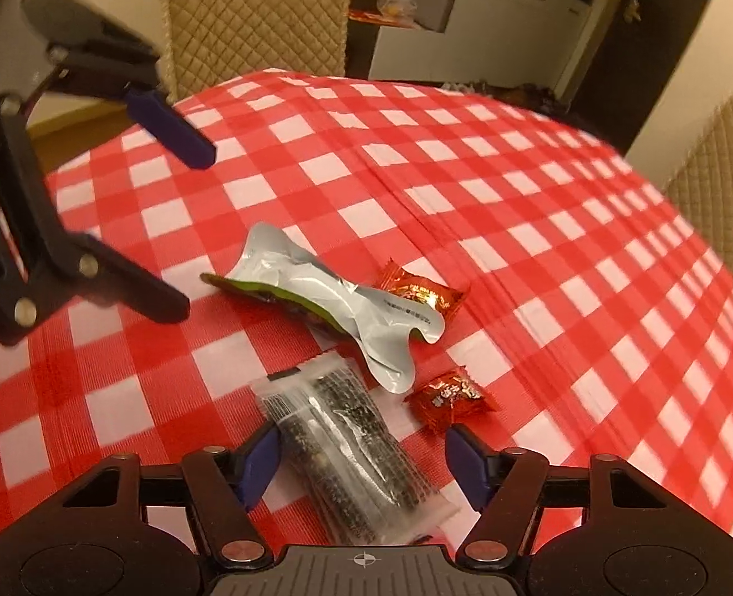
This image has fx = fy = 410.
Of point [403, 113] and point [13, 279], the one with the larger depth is point [403, 113].
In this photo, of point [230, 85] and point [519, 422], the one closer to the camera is point [519, 422].
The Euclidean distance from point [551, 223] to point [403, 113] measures 6 inches.
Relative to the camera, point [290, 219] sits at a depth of 9 inches.
